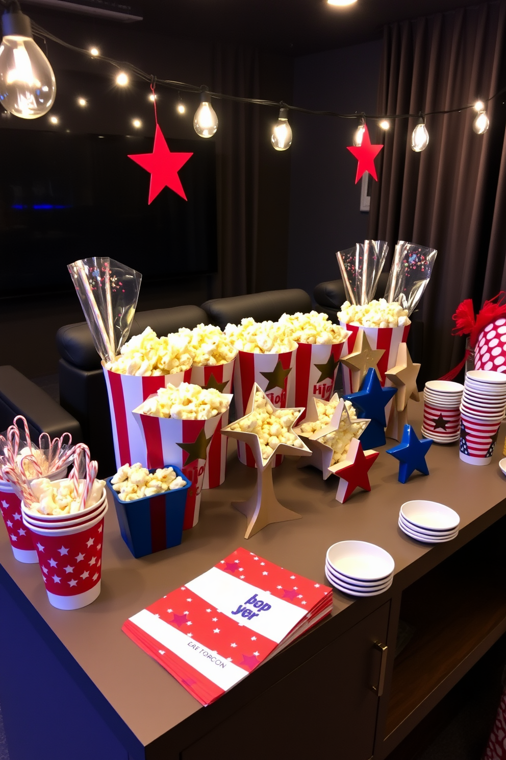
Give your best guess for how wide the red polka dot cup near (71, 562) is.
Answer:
roughly 9.5 centimetres
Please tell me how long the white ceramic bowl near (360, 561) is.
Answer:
roughly 8.6 centimetres
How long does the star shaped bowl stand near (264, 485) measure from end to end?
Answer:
roughly 18.8 centimetres
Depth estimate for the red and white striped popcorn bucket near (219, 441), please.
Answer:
roughly 112.5 centimetres
